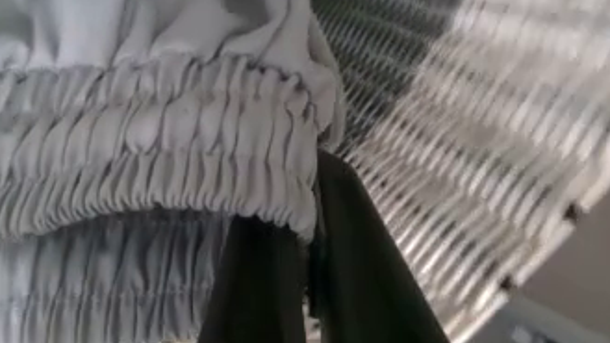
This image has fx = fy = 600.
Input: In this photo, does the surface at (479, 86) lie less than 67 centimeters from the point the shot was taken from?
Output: Yes
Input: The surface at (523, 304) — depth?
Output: 87.2 centimeters
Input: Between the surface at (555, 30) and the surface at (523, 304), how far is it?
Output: 64.9 centimeters
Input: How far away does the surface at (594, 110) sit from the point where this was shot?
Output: 27.4 centimeters
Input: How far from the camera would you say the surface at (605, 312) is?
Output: 79.8 centimeters
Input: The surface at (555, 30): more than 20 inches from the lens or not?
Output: No
